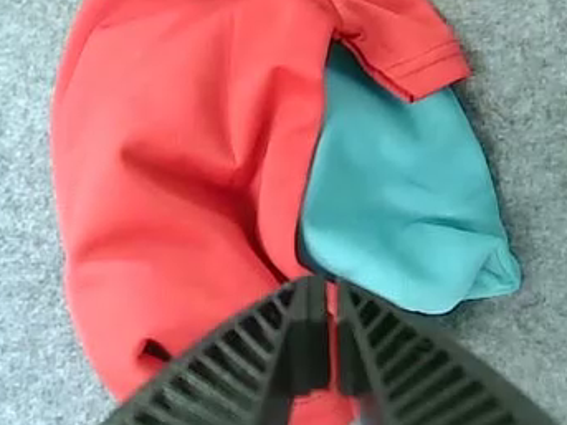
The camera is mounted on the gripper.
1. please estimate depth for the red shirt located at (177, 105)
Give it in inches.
About 10.1 in
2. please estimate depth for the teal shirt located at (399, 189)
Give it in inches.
About 11.2 in
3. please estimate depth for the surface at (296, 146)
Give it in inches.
About 10.1 in
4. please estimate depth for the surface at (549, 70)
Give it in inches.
About 12.0 in
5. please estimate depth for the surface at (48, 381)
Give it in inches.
About 14.0 in
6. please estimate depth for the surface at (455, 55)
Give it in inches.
About 11.6 in
